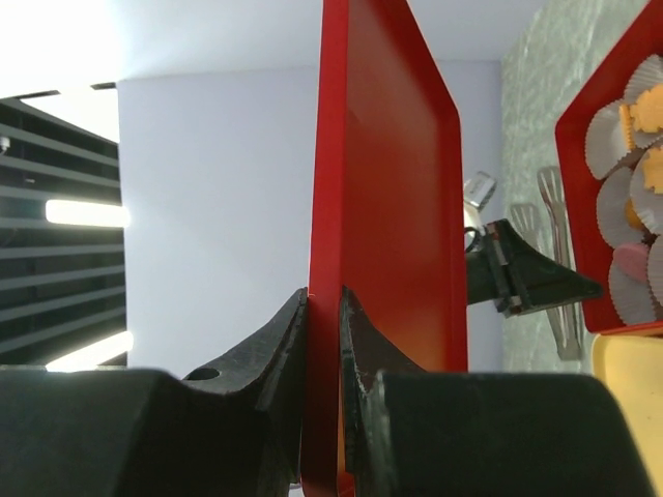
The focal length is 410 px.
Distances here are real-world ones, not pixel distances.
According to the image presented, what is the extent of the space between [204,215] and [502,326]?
0.711 m

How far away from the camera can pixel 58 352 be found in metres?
2.365

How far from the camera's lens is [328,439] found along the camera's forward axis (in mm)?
109

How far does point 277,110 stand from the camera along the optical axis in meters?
0.918

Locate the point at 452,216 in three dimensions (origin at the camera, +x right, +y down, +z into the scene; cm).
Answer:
(8.9, -2.3, 31.9)

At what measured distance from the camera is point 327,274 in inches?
5.01

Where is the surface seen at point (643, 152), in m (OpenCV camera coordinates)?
(0.297, -0.091, 0.391)

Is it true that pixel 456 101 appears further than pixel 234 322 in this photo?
No

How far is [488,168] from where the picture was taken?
880 mm

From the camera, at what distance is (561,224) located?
594mm

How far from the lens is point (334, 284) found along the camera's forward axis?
0.411 feet

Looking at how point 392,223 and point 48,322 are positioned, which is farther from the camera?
point 48,322

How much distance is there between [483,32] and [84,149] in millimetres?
2675

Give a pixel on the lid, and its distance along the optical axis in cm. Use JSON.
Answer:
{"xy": [385, 207], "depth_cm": 19.8}

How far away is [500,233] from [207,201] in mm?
706

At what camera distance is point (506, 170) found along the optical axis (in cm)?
83.7

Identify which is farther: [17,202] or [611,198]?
[17,202]

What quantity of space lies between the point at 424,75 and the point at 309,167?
0.647 meters
